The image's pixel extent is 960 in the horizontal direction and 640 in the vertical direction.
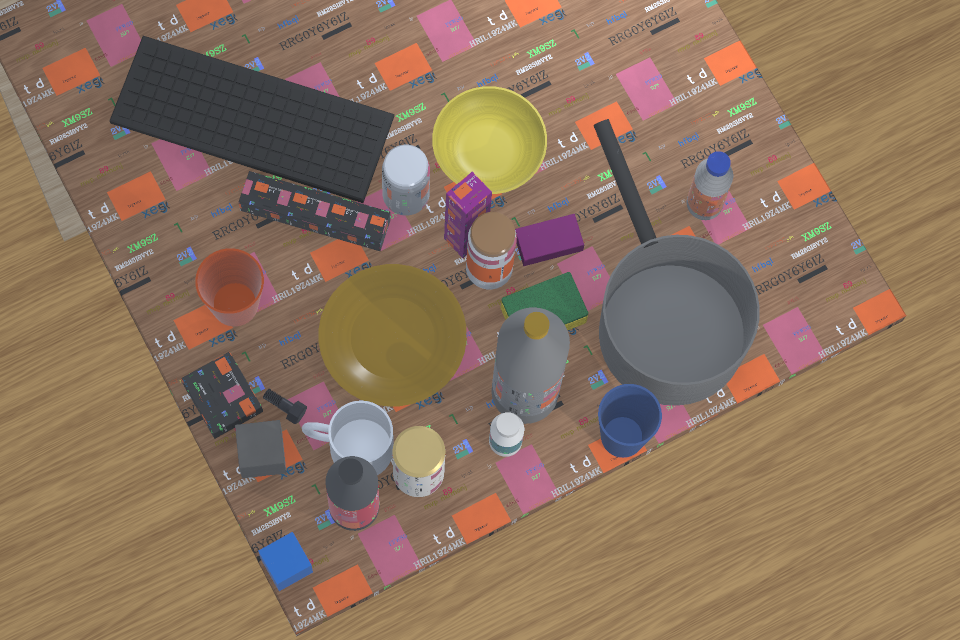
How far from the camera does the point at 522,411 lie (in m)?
3.191

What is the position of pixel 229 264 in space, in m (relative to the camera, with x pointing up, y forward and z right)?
(0.072, 3.237, -0.324)

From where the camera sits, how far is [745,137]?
337.2cm

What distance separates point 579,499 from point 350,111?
3.536 ft

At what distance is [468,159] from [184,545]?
43.44 inches

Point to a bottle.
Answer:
(710, 186)

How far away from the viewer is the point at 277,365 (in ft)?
10.707

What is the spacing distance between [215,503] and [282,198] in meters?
1.014

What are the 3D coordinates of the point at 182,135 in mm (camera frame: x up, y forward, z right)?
(246, 3333, -397)

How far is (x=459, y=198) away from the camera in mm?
3143

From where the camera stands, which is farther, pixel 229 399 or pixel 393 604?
pixel 393 604

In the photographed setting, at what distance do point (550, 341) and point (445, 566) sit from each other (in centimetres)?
122.6

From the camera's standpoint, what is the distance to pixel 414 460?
3.107m

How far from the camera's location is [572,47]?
3402mm

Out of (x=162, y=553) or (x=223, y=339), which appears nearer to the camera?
(x=223, y=339)

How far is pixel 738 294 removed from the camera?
128.67 inches

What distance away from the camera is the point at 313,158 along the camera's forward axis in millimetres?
3328
